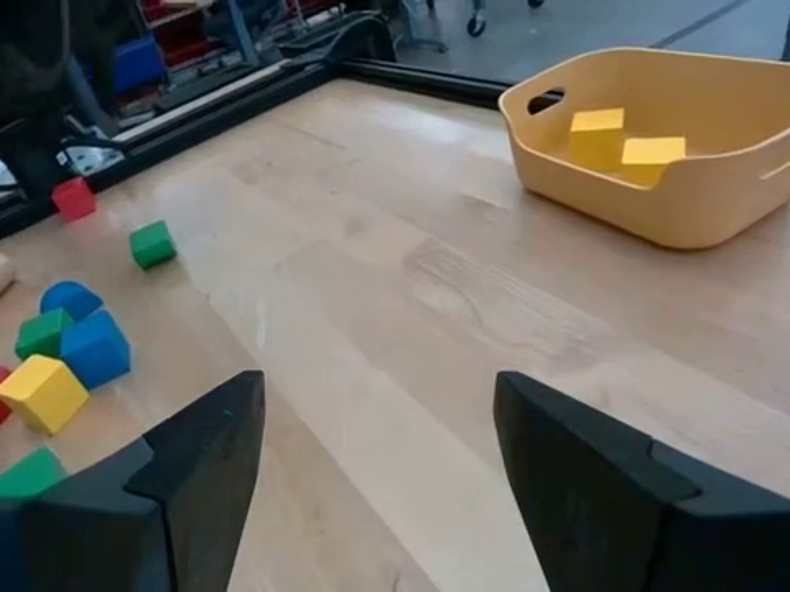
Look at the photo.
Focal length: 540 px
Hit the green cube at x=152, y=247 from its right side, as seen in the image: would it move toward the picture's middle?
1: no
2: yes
1
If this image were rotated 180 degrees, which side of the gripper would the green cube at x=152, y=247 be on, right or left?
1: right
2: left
1
